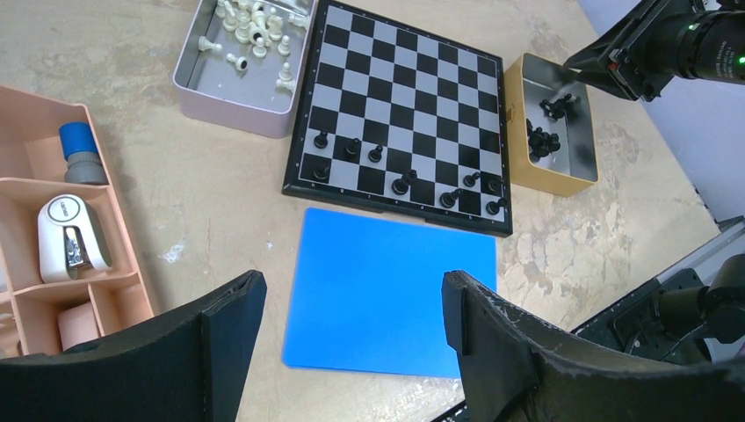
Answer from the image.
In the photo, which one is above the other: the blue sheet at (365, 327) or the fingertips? the fingertips
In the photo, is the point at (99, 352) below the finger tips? yes
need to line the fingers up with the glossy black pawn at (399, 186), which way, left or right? right
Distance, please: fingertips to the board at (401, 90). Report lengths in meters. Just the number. 0.38
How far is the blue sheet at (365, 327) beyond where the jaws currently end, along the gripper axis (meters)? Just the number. 0.09
